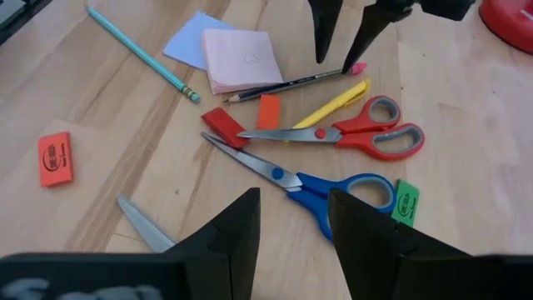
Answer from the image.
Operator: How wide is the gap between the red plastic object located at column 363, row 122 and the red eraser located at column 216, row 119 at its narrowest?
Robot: 86 millimetres.
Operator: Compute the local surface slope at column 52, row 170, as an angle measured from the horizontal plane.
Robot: 1 deg.
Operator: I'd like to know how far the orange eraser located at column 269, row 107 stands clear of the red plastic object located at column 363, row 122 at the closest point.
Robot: 52 millimetres.
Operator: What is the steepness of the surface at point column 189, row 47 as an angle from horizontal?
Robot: 2 deg.
